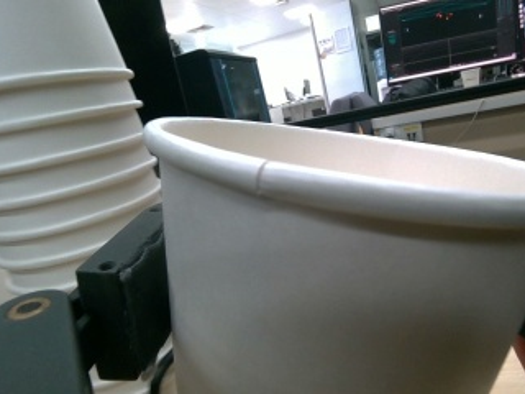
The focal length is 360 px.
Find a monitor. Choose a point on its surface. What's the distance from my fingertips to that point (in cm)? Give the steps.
Where the fingertips would meet: at (333, 217), depth ≈ 11.2 cm
Monitor: at (445, 36), depth ≈ 167.4 cm
Ahead = object depth - fingertip depth = 167.4 - 11.2 = 156.2 cm
Right of the fingertips ≈ 65.1 cm
Down from the fingertips ≈ -76.0 cm
Straight-line distance = √(ahead² + right² + down²) = √(156.2² + 65.1² + (-76.0)²) = 185.5 cm
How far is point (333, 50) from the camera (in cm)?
460.5
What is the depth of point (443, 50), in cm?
168.8
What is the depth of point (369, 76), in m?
4.655
